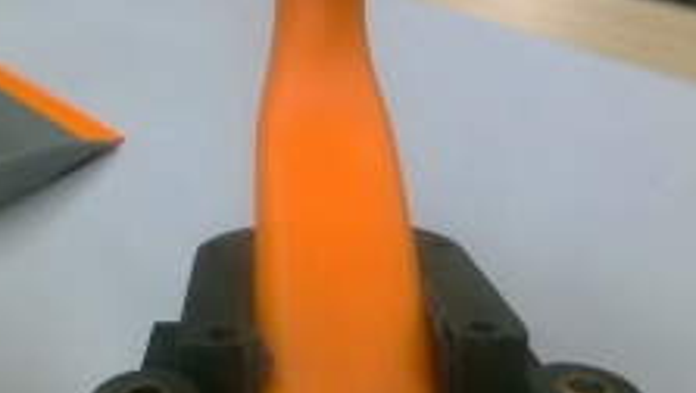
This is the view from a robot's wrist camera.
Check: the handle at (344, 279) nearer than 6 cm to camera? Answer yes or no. no
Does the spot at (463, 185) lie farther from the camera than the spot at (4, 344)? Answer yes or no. yes
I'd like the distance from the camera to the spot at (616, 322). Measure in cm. 21.9 cm
